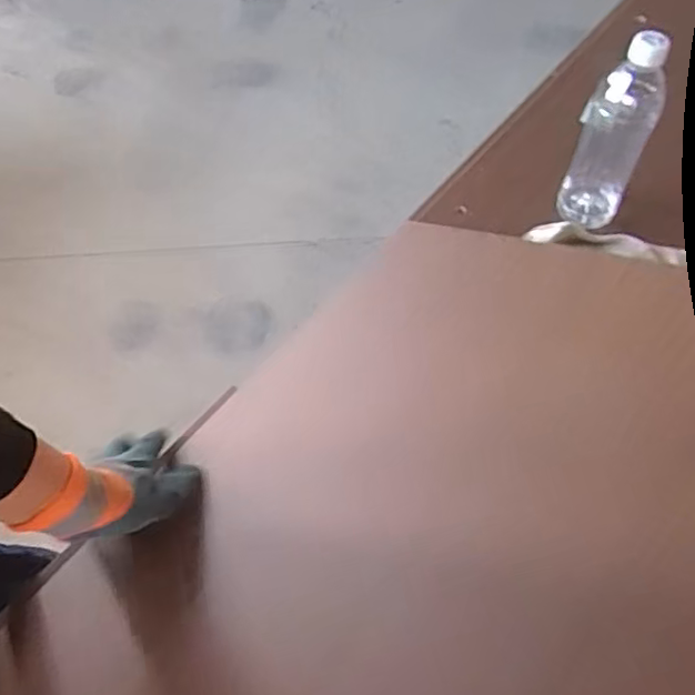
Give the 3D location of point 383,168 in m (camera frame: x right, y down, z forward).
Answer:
(0.103, -0.511, 1.836)

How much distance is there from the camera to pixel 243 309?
1.503 meters

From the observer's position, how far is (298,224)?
5.601 feet

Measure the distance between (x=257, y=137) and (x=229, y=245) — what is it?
1.571 ft

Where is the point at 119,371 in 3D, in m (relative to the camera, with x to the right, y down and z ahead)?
(-0.519, 0.054, 1.464)

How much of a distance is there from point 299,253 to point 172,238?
33.8cm

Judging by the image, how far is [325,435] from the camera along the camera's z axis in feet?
1.911

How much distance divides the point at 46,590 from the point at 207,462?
17.0cm

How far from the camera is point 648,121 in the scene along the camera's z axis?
2.186 feet

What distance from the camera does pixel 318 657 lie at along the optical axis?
17.39 inches

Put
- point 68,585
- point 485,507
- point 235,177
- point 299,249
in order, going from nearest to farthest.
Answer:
point 485,507 < point 68,585 < point 299,249 < point 235,177

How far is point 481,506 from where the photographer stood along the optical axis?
0.482 metres

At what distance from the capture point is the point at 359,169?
186.4cm

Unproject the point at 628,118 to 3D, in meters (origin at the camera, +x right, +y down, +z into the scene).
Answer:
(0.288, -0.235, 0.659)

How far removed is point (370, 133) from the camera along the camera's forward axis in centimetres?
196.8

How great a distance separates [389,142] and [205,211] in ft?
2.014

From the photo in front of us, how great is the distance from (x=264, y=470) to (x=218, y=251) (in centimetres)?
119.0

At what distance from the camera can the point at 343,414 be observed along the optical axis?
0.590 metres

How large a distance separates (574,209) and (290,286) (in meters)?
0.942

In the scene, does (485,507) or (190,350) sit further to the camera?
(190,350)

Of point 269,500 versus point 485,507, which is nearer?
point 485,507

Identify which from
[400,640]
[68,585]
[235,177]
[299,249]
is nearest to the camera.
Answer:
[400,640]

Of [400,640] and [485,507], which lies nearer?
[400,640]
